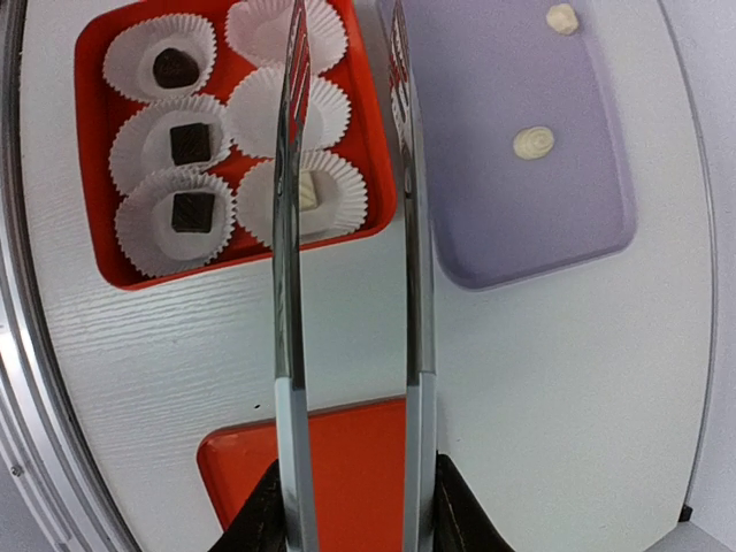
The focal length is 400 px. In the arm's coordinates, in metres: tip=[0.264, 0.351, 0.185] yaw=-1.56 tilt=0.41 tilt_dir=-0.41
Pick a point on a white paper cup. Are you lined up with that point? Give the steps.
White paper cup: pixel (340, 213)
Where the gripper would land: (311, 327)
Gap right in the picture: about 0.022 m
Gap up in the picture: about 0.080 m
Picture right, in the arm's axes = (cos(yaw), sin(yaw)) = (cos(-1.56), sin(-1.56)) = (0.011, -1.000)
Picture up, in the arm's axes = (-sin(yaw), cos(yaw)) = (1.000, 0.011)
Move = gap right * picture right + gap up * picture up = 0.022 * (0.011, -1.000) + 0.080 * (1.000, 0.011) = (0.080, -0.021) m
Goal = tip + move = (0.264, 0.351) + (0.080, -0.021) = (0.344, 0.330) m
Distance to move = sqrt(0.080^2 + (-0.021)^2) = 0.083 m
Lined up (within 0.02 m)? 0.083 >= 0.02, so no
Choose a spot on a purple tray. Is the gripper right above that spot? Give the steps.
Purple tray: pixel (497, 74)
Where the gripper would land: (311, 327)
Gap right in the picture: about 0.154 m
Gap up in the picture: about 0.200 m
Picture right, in the arm's axes = (cos(yaw), sin(yaw)) = (cos(-1.56), sin(-1.56)) = (0.011, -1.000)
Picture up, in the arm's axes = (-sin(yaw), cos(yaw)) = (1.000, 0.011)
Move = gap right * picture right + gap up * picture up = 0.154 * (0.011, -1.000) + 0.200 * (1.000, 0.011) = (0.202, -0.152) m
Goal = tip + move = (0.264, 0.351) + (0.202, -0.152) = (0.466, 0.199) m
Distance to move = sqrt(0.202^2 + (-0.152)^2) = 0.253 m
Lined up (within 0.02 m)? 0.253 >= 0.02, so no
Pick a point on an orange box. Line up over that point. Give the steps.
Orange box: pixel (104, 109)
Where the gripper would land: (311, 327)
Gap right in the picture: about -0.153 m
Gap up in the picture: about 0.164 m
Picture right, in the arm's axes = (cos(yaw), sin(yaw)) = (cos(-1.56), sin(-1.56)) = (0.011, -1.000)
Picture up, in the arm's axes = (-sin(yaw), cos(yaw)) = (1.000, 0.011)
Move = gap right * picture right + gap up * picture up = -0.153 * (0.011, -1.000) + 0.164 * (1.000, 0.011) = (0.162, 0.155) m
Goal = tip + move = (0.264, 0.351) + (0.162, 0.155) = (0.426, 0.506) m
Distance to move = sqrt(0.162^2 + 0.155^2) = 0.224 m
Lined up before the move (within 0.02 m)? 0.224 >= 0.02, so no
